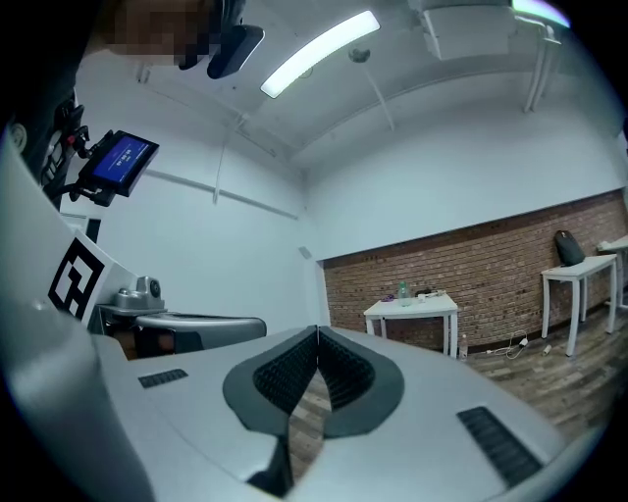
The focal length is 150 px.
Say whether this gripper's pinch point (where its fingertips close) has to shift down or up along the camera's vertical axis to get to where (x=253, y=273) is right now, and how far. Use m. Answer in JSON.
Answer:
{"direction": "down", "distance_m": 0.148}

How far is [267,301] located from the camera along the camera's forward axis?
164.2 cm

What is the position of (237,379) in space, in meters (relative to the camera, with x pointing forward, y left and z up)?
(0.042, 0.030, -0.047)

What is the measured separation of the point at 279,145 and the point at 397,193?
2.03 meters

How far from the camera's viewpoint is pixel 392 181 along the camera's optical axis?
1.64 m

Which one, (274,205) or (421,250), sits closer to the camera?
(421,250)

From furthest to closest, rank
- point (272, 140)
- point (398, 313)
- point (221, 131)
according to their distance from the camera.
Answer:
point (272, 140) → point (221, 131) → point (398, 313)

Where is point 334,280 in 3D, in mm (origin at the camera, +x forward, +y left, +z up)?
(2221, -253, -393)

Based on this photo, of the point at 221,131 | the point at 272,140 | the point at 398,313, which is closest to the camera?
the point at 398,313

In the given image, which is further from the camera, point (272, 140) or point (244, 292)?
point (272, 140)

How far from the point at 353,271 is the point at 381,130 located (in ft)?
7.02

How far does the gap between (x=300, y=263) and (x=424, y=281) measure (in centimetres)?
165.5

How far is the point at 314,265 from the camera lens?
2.25m

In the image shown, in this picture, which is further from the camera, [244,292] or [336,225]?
[336,225]

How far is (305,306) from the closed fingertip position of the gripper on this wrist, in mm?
2114

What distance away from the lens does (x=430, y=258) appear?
1.46m

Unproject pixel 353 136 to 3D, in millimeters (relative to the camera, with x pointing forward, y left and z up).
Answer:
(1883, -556, 1823)

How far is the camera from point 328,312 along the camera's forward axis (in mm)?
2226

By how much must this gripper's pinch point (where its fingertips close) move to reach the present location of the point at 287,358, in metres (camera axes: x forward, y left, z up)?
(-0.039, 0.009, -0.001)

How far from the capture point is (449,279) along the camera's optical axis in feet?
4.28

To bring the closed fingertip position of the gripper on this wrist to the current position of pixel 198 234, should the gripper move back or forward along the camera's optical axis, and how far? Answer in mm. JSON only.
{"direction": "forward", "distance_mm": 1064}

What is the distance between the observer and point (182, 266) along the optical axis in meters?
1.01

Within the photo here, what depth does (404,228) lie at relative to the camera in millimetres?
1537

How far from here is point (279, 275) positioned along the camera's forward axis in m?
1.85

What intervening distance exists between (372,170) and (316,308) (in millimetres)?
2134

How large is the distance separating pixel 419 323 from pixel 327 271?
4.797ft

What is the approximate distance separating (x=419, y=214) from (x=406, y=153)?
33.52 inches
